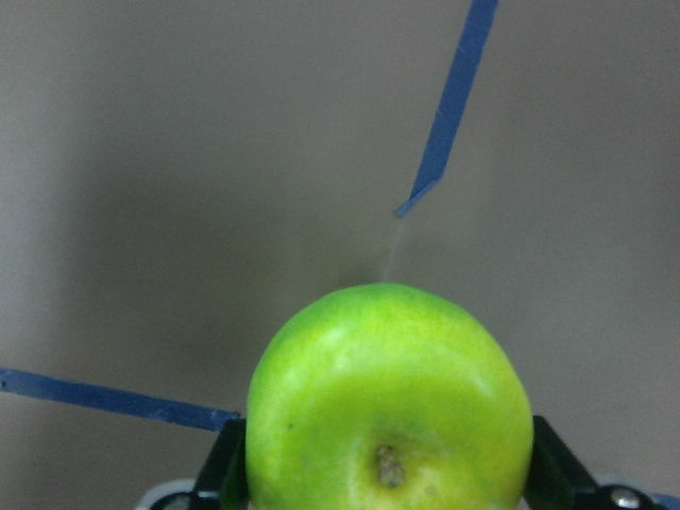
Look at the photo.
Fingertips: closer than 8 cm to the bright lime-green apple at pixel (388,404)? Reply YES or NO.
YES
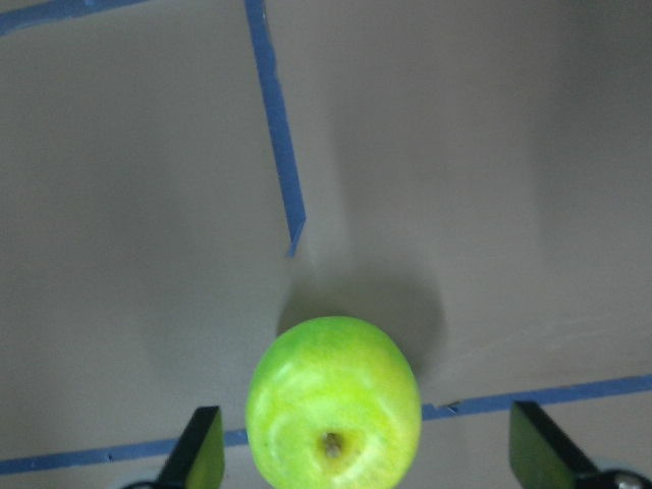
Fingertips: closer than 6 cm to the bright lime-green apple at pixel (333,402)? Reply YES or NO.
YES
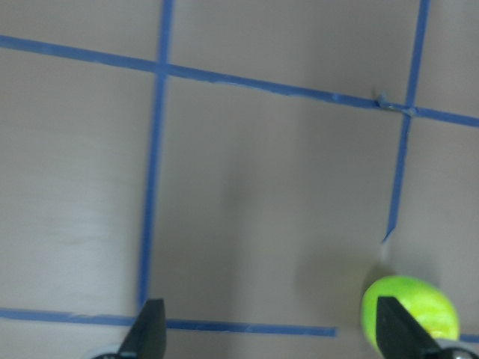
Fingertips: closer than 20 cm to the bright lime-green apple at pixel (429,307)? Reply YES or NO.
NO
